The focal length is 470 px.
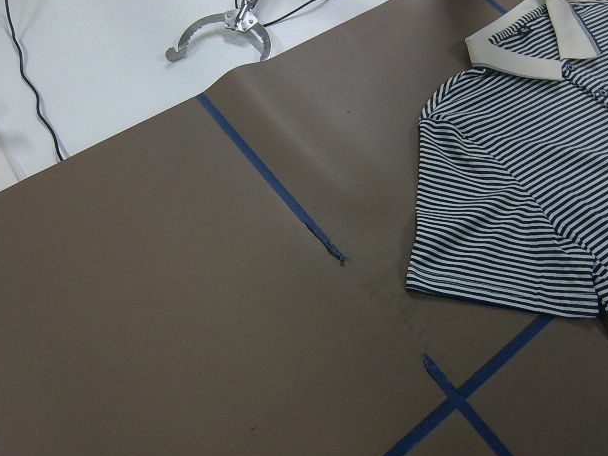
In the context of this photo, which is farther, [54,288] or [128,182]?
[128,182]

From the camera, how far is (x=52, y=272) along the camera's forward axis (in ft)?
1.368

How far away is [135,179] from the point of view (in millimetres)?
465

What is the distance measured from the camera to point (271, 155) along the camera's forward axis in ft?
1.588

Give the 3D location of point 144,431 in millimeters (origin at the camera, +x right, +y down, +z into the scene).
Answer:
(-123, 157, 358)

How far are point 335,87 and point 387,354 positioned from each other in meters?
0.304

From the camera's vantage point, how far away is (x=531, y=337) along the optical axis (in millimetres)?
400

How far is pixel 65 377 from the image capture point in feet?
1.230

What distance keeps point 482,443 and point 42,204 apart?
443 millimetres

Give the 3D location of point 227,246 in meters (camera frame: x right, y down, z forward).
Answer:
(-0.071, 0.017, 0.434)

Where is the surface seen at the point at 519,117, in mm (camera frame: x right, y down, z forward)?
(240, -123, 517)

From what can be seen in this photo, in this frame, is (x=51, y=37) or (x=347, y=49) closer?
(x=347, y=49)

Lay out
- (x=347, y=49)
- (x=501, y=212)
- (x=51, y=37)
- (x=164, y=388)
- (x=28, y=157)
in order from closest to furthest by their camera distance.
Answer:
(x=164, y=388) → (x=501, y=212) → (x=347, y=49) → (x=28, y=157) → (x=51, y=37)

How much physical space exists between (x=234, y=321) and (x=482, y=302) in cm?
22.0

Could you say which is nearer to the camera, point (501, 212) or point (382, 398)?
point (382, 398)

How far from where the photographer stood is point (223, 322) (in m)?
0.400

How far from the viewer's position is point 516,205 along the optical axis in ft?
1.513

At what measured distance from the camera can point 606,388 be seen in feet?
1.248

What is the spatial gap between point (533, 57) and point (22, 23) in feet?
2.401

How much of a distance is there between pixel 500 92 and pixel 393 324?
0.310 meters

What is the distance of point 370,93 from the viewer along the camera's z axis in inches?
20.88

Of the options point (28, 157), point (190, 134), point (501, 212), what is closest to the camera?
point (501, 212)

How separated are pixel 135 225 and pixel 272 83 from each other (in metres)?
0.223
